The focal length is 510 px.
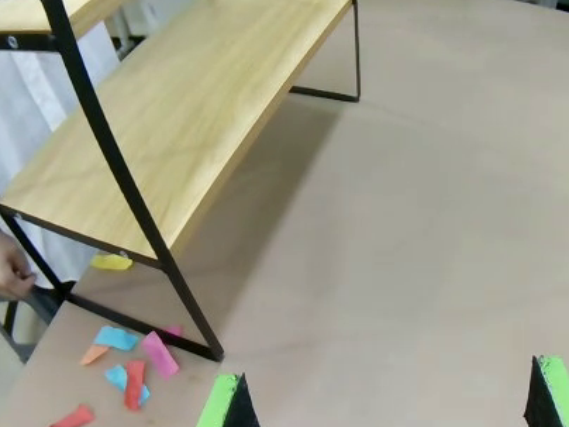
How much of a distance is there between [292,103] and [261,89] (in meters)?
0.250

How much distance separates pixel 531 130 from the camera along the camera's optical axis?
60.5 cm

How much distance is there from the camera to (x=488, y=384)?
40.6cm

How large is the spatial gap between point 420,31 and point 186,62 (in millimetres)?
454

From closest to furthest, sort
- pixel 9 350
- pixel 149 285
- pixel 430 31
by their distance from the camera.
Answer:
pixel 149 285
pixel 430 31
pixel 9 350

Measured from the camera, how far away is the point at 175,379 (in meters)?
0.457

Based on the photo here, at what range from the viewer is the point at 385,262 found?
0.508 m

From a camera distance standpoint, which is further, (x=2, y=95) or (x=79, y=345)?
(x=2, y=95)

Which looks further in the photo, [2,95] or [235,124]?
[2,95]

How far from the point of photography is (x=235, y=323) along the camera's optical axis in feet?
1.601

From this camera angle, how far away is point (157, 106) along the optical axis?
46.3cm

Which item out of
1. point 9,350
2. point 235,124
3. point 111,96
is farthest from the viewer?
point 9,350

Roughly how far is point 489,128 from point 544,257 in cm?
20.7

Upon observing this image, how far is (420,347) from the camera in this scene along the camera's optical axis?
441 millimetres

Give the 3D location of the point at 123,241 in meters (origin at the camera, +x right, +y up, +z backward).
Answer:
(-0.118, -0.020, -0.362)

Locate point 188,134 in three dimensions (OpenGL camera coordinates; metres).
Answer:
(-0.083, 0.067, -0.429)

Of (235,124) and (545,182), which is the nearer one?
(235,124)

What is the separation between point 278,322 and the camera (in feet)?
1.581

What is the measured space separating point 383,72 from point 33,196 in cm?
51.5

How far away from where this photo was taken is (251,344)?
46.9cm

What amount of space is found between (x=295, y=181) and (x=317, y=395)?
0.262 meters

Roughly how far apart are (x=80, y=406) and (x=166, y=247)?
0.760ft

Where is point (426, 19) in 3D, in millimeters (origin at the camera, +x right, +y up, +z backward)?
(236, 338, -816)
